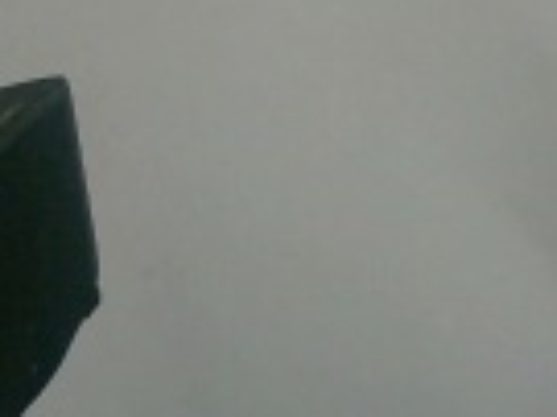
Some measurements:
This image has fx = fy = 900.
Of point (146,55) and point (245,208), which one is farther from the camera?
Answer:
When point (245,208) and point (146,55) are compared by camera distance, the farther is point (146,55).
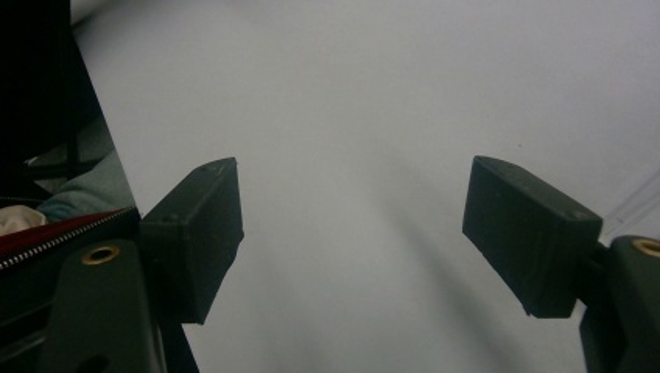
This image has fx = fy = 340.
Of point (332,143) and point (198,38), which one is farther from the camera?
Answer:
When point (198,38) and point (332,143) are compared by camera distance, the farther is point (198,38).
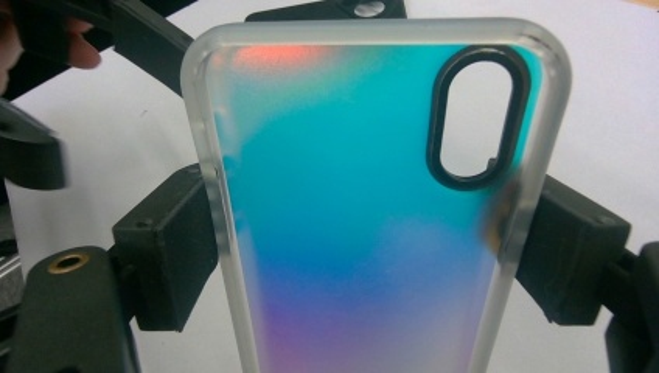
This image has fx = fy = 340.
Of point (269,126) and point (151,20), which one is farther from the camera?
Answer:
When point (151,20) and point (269,126) are compared by camera distance, the farther is point (151,20).
